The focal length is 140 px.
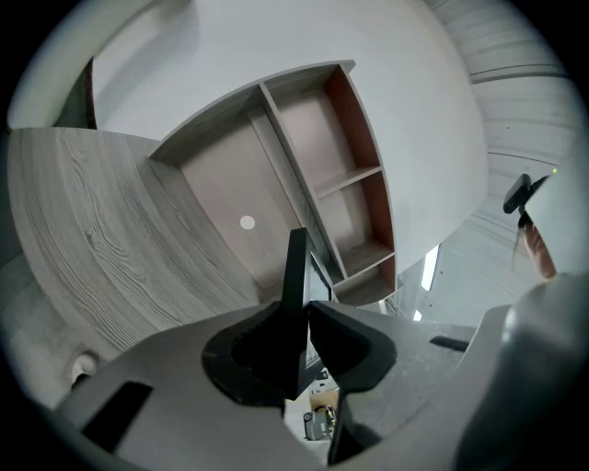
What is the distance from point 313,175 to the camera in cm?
45.8

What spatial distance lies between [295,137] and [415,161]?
587 millimetres

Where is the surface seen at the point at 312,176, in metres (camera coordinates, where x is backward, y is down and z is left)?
(-0.459, -0.203, -0.061)

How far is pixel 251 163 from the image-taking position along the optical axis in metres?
0.415

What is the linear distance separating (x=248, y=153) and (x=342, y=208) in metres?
0.391

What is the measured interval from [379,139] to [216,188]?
652 mm

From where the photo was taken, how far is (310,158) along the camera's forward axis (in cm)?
43.7

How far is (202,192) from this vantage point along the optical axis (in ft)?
1.406

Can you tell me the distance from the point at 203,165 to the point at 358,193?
0.572 metres

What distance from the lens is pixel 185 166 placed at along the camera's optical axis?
385 mm

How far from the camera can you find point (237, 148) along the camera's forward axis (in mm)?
392

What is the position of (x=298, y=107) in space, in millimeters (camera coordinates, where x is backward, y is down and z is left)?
(-367, -424, -12)

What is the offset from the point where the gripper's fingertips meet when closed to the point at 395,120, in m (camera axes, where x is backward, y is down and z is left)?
(-0.307, -0.540, -0.421)

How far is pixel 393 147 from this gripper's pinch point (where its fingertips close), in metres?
0.693

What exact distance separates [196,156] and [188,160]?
3.6 centimetres

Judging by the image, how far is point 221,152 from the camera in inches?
15.27

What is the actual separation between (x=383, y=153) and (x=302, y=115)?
358 mm

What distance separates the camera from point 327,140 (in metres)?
0.419

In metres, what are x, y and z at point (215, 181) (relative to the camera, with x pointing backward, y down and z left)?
(-0.421, -0.181, 0.270)

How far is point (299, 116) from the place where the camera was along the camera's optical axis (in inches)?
14.97
